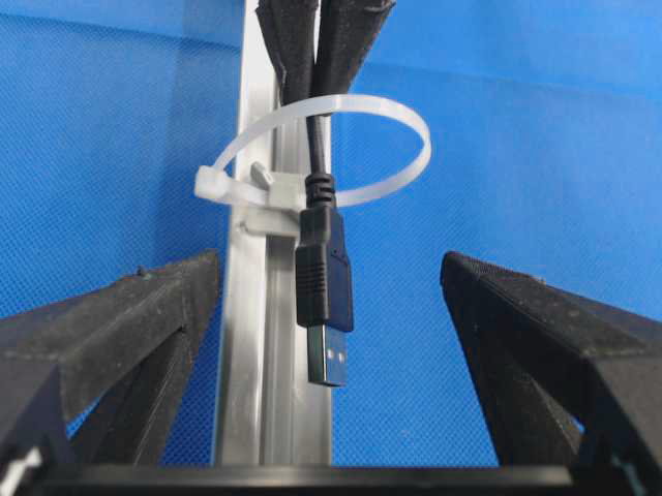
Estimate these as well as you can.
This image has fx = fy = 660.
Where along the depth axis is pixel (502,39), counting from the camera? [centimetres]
28.6 centimetres
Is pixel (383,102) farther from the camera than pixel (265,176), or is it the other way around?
Pixel (265,176)
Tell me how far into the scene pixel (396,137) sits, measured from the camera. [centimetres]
24.8 centimetres
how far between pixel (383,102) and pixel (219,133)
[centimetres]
9.6 centimetres
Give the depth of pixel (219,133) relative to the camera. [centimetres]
23.5 centimetres
